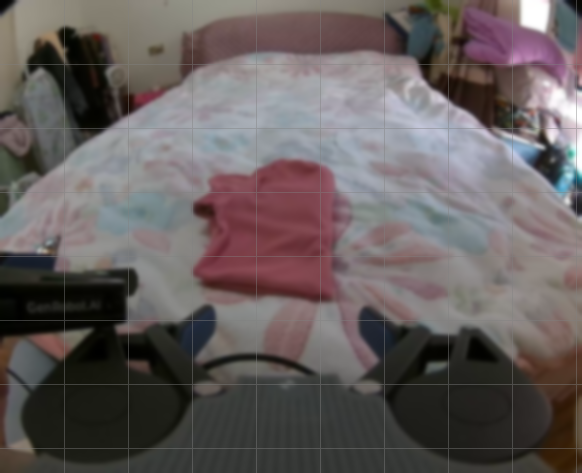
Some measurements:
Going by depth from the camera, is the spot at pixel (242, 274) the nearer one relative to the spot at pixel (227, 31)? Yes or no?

yes

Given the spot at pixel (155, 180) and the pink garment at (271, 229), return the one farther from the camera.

the spot at pixel (155, 180)

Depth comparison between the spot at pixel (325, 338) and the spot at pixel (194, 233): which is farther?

the spot at pixel (194, 233)

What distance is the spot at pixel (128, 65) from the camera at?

206.2 cm

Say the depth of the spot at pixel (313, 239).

39.4 cm

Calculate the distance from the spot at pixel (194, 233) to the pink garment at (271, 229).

14.3 cm

